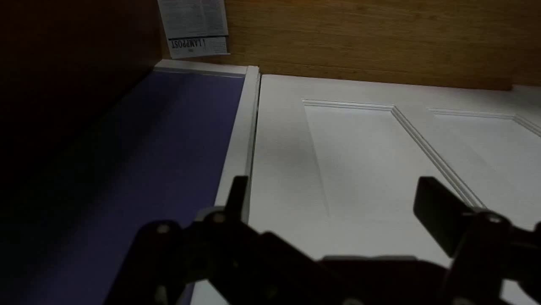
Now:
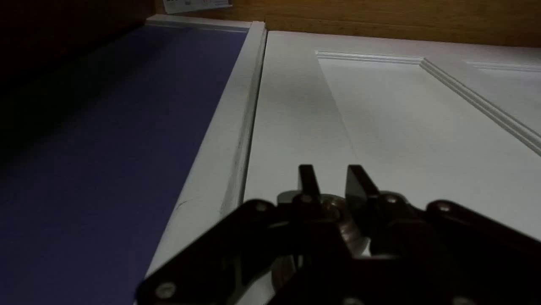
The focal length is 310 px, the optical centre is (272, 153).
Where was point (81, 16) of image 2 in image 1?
[106, 80]
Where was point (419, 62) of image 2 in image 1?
[390, 109]
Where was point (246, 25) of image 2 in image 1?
[242, 71]
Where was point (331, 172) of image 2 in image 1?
[308, 227]
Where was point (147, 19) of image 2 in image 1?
[155, 66]
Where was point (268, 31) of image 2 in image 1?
[261, 75]
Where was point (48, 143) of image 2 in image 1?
[98, 205]
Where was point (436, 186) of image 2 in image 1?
[385, 235]
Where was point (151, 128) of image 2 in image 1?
[173, 188]
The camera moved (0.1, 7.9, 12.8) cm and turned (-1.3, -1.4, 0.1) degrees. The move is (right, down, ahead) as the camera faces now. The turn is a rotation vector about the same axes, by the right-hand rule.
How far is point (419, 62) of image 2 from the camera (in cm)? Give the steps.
In image 1: (390, 109)
Lens distortion: small
With the camera's turn undone = (390, 109) rotated by (1.3, 1.4, -0.1) degrees = (399, 101)
Disparity in y = 101 - 62 = 39 px
Pixels from centre = 101 - 153 = -52 px
Depth = (focal length · move down - pixels from centre · move ahead) / disparity = (310 · 7.9 - (-52) · 12.8) / 39 = (2449 - (-665.6)) / 39 = 3114.6 / 39 = 79.9 cm
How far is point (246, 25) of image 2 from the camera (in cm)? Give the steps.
In image 1: (242, 71)
Lens distortion: small
With the camera's turn undone = (242, 71) rotated by (1.3, 1.4, -0.1) degrees = (249, 64)
Disparity in y = 64 - 25 = 39 px
Pixels from centre = 64 - 153 = -89 px
Depth = (focal length · move down - pixels from centre · move ahead) / disparity = (310 · 7.9 - (-89) · 12.8) / 39 = (2449 - (-1139.2)) / 39 = 3588.2 / 39 = 92.0 cm
